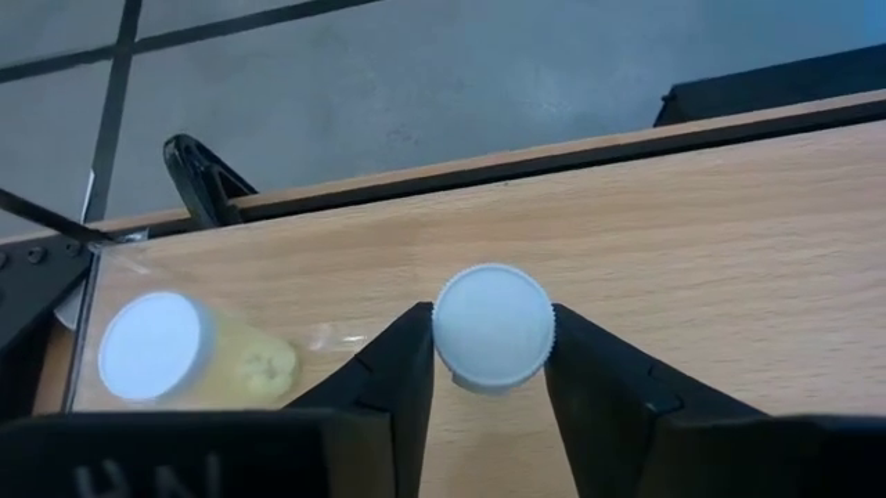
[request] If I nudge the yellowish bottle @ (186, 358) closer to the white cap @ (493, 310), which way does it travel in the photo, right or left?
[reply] Right
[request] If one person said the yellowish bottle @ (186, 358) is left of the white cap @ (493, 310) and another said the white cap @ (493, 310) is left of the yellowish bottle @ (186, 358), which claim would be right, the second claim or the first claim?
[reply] The first claim
